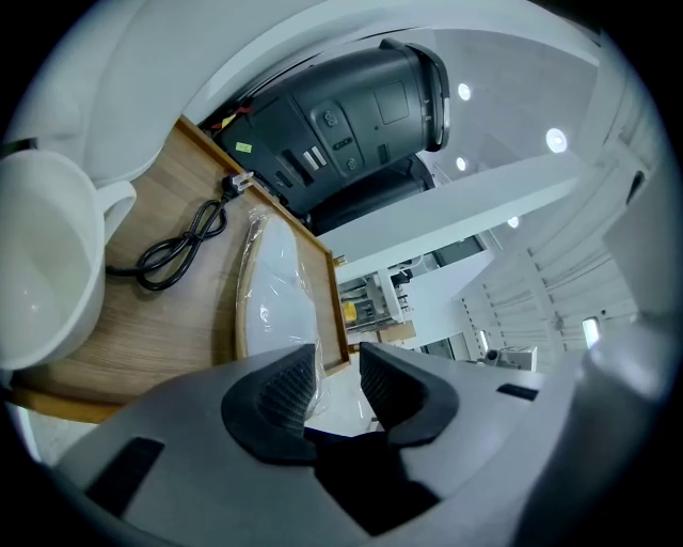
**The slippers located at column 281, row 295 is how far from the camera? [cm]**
The slippers located at column 281, row 295 sits about 18.6cm away.

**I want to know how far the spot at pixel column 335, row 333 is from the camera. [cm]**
Approximately 34.6cm.

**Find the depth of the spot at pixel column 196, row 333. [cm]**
The spot at pixel column 196, row 333 sits about 11.2cm away.

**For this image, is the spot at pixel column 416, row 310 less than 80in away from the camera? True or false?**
false

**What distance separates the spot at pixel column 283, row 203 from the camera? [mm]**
About 794mm from the camera.

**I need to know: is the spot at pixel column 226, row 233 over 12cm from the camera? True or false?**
true

